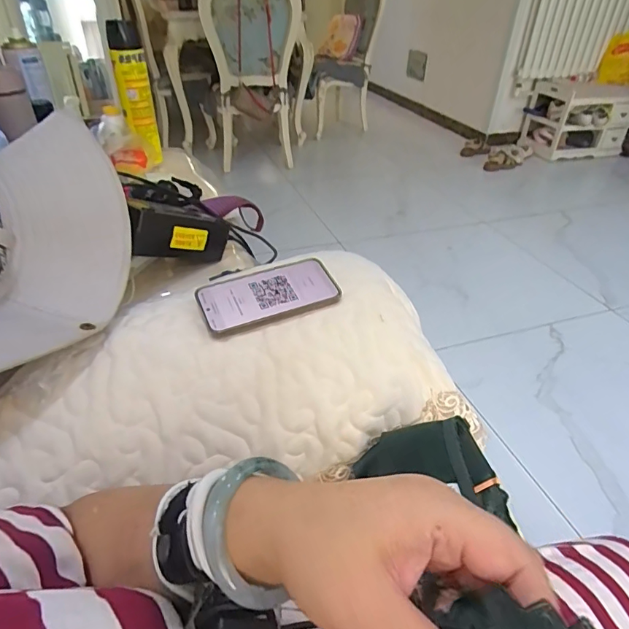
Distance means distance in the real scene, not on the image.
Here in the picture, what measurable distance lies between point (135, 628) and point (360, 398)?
11.22 inches

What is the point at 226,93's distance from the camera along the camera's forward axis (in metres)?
2.62

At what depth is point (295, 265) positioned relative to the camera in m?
0.54

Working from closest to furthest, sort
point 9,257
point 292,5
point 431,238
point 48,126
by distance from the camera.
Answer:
point 9,257
point 48,126
point 431,238
point 292,5

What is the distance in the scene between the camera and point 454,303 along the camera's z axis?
5.666 feet

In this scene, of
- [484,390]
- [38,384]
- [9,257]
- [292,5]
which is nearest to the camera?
[38,384]

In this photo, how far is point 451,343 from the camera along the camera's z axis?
148.8 cm

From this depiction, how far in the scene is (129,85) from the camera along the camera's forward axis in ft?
3.01

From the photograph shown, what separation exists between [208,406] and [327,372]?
0.12 meters

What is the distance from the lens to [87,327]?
1.462ft

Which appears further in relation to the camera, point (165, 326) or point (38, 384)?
point (165, 326)

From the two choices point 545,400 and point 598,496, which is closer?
point 598,496

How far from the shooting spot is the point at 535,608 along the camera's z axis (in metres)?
0.17

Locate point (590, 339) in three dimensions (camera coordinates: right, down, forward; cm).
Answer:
(98.1, 8.9, 161.7)

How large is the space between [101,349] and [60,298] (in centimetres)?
7.6

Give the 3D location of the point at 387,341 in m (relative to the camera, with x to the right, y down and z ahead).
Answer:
(0.080, 0.029, 0.504)

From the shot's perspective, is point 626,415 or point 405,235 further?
point 405,235

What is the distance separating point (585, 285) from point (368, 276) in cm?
176.2

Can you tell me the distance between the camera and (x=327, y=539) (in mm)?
200

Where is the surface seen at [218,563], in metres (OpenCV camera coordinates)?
(-0.049, 0.128, 0.233)

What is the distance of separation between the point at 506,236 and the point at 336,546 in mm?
2233

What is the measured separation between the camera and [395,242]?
2.08m

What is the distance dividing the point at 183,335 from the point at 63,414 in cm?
12.9
